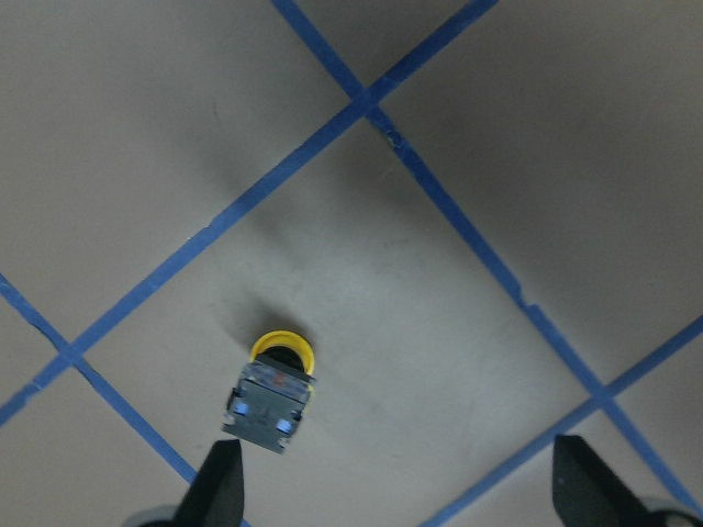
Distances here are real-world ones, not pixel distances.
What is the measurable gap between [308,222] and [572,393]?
20.3 cm

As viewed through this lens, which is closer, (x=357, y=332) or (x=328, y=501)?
(x=357, y=332)

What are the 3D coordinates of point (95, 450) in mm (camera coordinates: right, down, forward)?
(-170, 121, 333)

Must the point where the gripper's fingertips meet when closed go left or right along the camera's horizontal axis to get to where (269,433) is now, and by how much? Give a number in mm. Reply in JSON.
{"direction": "left", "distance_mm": 54}

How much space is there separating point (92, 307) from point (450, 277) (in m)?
0.22

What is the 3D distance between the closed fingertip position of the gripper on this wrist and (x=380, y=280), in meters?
0.16

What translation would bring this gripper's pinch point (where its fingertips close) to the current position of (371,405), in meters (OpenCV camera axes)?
(-0.001, 0.033, 0.169)

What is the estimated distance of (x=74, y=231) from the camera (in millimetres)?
306

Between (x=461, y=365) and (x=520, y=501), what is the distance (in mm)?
107

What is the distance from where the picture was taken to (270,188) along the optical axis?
30.3 cm

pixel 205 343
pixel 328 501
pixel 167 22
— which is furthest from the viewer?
pixel 328 501

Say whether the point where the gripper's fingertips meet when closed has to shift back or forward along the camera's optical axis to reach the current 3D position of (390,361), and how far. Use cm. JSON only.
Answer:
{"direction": "forward", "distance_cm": 16.4}

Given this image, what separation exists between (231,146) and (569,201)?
0.20m

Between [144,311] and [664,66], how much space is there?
0.34 metres

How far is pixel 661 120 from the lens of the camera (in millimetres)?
299

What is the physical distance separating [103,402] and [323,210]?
0.618 ft

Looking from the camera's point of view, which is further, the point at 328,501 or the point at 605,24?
the point at 328,501

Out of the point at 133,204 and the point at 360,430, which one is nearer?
the point at 133,204

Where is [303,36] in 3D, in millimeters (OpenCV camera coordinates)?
(-29, -129, 287)

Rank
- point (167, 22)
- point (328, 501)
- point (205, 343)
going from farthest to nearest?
point (328, 501) > point (205, 343) > point (167, 22)

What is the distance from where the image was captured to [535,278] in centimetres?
31.5

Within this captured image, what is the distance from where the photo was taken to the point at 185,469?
0.34 meters

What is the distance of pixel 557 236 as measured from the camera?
0.31 meters

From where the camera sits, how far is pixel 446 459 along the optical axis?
1.107ft

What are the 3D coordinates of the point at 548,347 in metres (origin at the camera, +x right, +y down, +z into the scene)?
(0.123, 0.052, 0.324)

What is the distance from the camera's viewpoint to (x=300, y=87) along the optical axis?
0.959 ft

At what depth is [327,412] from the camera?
1.084 ft
